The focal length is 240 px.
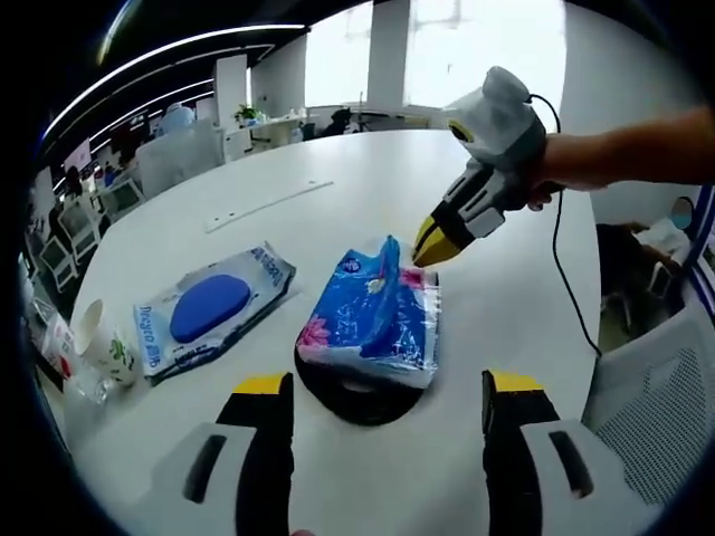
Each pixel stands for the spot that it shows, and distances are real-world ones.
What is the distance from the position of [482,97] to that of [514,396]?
0.635 feet

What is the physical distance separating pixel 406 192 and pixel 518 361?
381 mm

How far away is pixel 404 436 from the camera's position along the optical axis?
0.476ft

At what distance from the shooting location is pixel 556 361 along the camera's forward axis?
0.187 m

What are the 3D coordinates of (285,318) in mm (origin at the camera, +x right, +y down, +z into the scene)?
(-95, 44, 221)

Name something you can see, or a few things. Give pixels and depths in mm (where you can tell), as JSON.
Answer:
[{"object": "grey chair", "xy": [658, 424]}, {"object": "white round table", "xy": [369, 179], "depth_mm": 515}, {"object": "black round disc", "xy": [358, 402], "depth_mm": 158}, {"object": "blue lid", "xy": [212, 306], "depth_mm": 209}, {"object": "paper cup", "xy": [106, 348]}, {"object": "blue tissue pack", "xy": [374, 313], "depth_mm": 179}]

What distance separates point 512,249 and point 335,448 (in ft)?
1.156

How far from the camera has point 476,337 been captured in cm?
21.3

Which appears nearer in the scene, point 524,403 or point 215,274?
point 524,403

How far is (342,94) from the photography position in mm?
2735

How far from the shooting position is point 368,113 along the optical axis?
223.4 centimetres

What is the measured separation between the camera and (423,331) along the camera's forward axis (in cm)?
17.7

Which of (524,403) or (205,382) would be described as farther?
(205,382)

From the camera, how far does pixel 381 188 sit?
47.7cm

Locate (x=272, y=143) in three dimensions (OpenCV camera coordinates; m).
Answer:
(-1.941, -2.363, 3.453)

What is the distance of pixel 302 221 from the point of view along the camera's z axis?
0.363m

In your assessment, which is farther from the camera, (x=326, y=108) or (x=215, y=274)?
(x=326, y=108)

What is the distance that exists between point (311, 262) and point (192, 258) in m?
0.209
